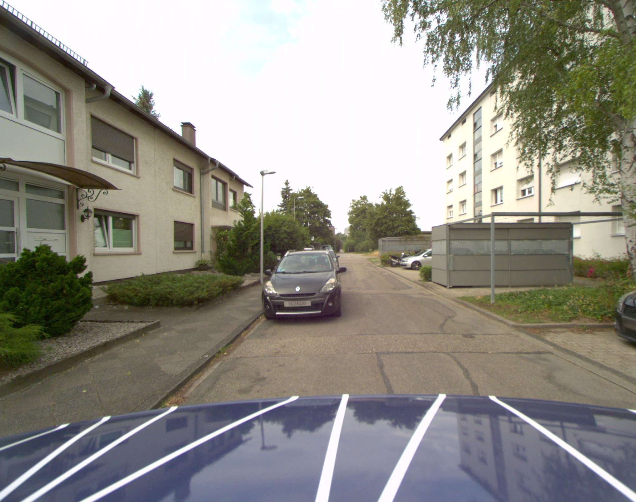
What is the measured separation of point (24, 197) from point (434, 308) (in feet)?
33.0

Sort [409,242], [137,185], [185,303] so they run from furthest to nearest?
[409,242] → [137,185] → [185,303]

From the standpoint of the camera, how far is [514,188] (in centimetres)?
1829

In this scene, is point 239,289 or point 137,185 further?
point 137,185

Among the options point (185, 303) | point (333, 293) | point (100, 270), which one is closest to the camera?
point (333, 293)

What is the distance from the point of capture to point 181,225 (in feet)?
45.7

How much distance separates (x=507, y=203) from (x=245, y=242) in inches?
718

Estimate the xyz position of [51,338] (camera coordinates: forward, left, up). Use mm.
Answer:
(4276, 3557, -1187)

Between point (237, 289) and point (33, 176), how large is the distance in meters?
5.20

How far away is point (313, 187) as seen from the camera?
47.4 metres

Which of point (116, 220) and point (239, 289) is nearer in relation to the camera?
point (239, 289)

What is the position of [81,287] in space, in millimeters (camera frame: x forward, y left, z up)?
(5031, 3738, -596)

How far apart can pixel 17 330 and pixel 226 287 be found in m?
4.49

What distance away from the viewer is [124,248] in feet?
35.3

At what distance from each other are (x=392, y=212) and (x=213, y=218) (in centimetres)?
1867

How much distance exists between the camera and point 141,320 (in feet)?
21.7

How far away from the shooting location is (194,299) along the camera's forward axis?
22.7 ft

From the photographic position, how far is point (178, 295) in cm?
684

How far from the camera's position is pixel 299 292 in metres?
5.69

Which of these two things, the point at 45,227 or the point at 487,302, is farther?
the point at 45,227

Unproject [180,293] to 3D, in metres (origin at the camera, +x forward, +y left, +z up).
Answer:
(7.27, 3.22, -1.01)

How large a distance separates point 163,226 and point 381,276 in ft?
35.7

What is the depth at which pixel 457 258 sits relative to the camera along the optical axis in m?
9.53
